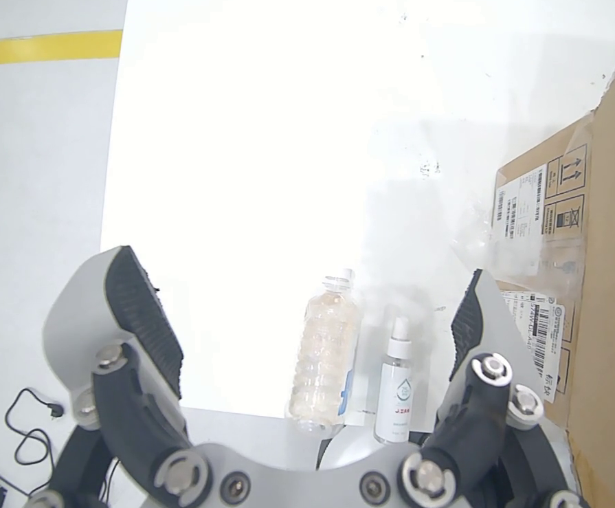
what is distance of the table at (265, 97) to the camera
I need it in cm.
~41.2 cm
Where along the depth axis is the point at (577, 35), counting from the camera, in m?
~0.381 m
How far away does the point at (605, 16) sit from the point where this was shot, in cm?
~37.7 cm
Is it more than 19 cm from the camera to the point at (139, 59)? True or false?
True
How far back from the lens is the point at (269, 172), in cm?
~40.9 cm
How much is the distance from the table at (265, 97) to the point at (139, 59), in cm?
~18.3 cm
